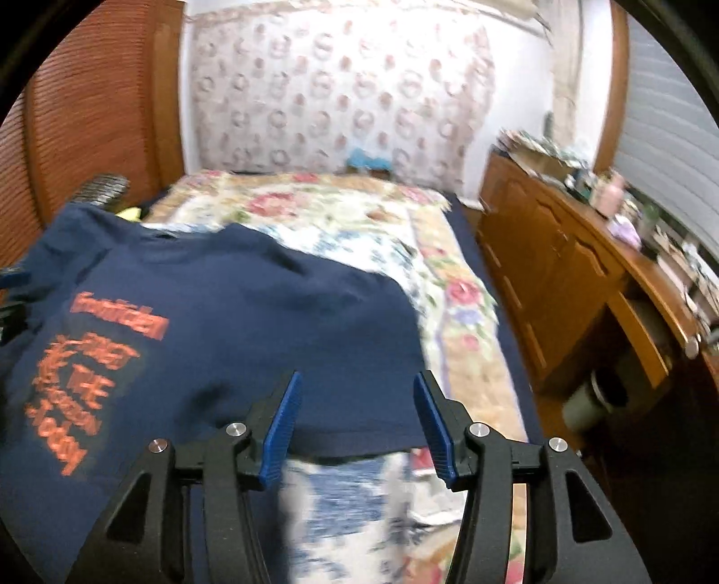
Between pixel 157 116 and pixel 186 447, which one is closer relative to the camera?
pixel 186 447

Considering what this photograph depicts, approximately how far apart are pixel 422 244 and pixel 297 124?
1.565 metres

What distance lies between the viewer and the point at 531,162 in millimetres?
1214

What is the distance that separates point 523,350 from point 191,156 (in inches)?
109.48

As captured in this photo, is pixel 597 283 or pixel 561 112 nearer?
pixel 597 283

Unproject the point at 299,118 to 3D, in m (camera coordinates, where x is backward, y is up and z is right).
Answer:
(-1.680, 1.414, -0.400)

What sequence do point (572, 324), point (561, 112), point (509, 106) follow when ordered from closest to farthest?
point (572, 324) < point (561, 112) < point (509, 106)

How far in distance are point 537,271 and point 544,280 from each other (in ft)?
0.245

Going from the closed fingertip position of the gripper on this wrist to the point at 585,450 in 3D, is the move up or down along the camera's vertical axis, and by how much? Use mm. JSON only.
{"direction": "down", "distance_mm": 577}

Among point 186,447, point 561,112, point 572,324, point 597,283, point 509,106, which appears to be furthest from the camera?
point 509,106

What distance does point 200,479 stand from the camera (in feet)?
0.214

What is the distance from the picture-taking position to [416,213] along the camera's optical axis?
106.2 centimetres

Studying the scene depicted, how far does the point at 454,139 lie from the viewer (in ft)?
5.416

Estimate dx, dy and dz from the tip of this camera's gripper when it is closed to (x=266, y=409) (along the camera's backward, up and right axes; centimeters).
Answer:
(4.0, 0.5, -3.1)

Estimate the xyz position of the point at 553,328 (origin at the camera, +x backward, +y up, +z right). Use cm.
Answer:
(-104.6, -5.5, 86.9)

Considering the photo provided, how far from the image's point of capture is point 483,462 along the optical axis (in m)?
0.065

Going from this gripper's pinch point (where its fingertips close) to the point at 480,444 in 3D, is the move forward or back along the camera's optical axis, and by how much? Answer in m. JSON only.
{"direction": "back", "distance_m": 0.057}

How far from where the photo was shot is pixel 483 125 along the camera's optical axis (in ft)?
5.148

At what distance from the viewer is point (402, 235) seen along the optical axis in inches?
35.30

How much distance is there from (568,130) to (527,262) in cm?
100.6

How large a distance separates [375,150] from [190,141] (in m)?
1.550

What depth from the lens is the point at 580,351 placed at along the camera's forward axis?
2.971 feet

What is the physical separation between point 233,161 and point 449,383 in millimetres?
2286

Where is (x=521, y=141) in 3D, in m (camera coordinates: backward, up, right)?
(-1.218, 0.998, 0.956)

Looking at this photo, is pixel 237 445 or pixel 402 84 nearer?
pixel 237 445

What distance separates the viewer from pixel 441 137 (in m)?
1.659

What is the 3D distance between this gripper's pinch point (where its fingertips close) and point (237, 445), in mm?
67
